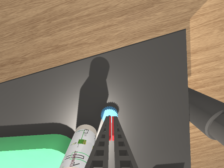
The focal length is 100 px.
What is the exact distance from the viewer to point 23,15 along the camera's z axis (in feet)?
2.713

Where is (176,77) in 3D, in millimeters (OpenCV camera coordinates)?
(138, -13, 206)

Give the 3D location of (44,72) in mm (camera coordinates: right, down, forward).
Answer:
(-135, -23, 195)

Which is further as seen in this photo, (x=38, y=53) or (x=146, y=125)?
(x=38, y=53)

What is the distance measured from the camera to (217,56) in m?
0.970

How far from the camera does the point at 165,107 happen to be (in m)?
0.227

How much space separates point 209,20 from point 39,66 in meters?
1.641

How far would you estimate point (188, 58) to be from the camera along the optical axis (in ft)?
3.176

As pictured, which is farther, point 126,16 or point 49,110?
point 126,16

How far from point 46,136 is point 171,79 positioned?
31.8 cm

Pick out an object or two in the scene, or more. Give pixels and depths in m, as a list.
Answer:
- gear (108,112): 0.214 m

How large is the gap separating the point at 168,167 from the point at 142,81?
0.942 feet

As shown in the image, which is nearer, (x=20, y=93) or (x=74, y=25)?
(x=20, y=93)

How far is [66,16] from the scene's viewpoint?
2.746 feet

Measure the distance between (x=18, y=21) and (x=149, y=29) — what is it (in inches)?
45.59

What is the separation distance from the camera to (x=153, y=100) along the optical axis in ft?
0.723

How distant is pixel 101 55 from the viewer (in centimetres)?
18.8

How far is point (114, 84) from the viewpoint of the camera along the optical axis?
20.7cm
